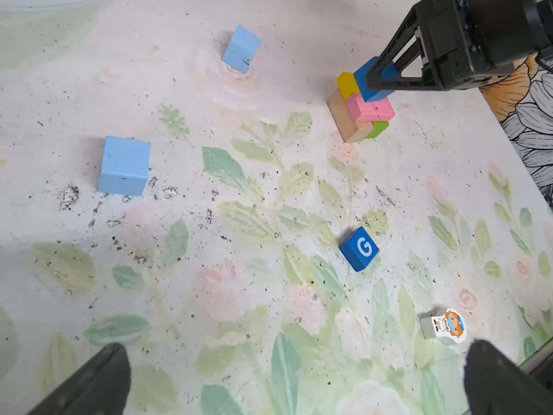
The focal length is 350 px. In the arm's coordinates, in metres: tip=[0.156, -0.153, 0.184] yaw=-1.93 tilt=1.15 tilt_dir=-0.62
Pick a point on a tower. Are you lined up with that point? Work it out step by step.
Tower: at (364, 112)
Where the gripper would land if lowered straight down: (159, 404)
Offset right in the image ≈ 0.162 m
Offset up in the image ≈ 0.267 m
Image right, in the arm's axes = (cos(yaw), sin(yaw)) = (cos(-1.93), sin(-1.93)) = (-0.352, -0.936)
Image up, in the arm's axes = (-sin(yaw), cos(yaw)) = (0.936, -0.352)
Move = offset right * image right + offset up * image up = 0.162 * (-0.352, -0.936) + 0.267 * (0.936, -0.352) = (0.193, -0.246) m
Goal = tip + move = (0.156, -0.153) + (0.193, -0.246) = (0.349, -0.399) m
Distance to move = sqrt(0.193^2 + (-0.246)^2) = 0.313 m
Lined up (within 0.02 m)? 0.313 >= 0.02, so no
